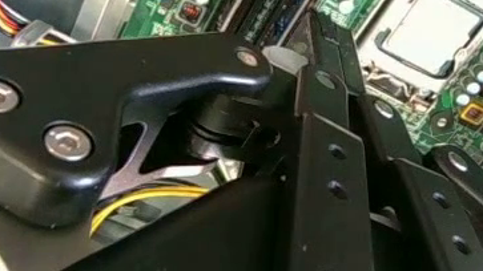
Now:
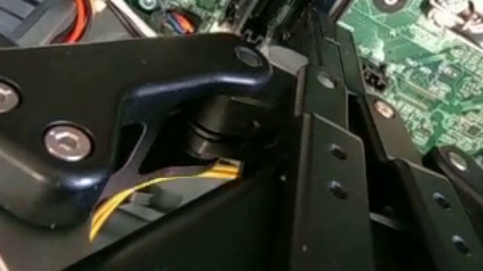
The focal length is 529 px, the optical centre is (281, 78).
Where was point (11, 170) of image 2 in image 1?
on the gripper
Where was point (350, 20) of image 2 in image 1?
hidden
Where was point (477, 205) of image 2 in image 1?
on the gripper
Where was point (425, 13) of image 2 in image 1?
hidden
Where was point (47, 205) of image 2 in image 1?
on the gripper
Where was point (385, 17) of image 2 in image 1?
hidden
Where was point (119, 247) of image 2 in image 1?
on the gripper
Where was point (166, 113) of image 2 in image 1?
on the gripper
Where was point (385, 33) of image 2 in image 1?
hidden
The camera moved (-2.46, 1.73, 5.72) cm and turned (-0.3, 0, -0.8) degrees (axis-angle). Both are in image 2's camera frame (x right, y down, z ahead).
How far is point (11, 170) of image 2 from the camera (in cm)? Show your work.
Match in image 1: it moves with the camera, so can't triangulate
Estimated depth ≈ 6.8 cm
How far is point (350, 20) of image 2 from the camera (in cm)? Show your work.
Match in image 1: hidden, so can't triangulate
Estimated depth ≈ 19.1 cm
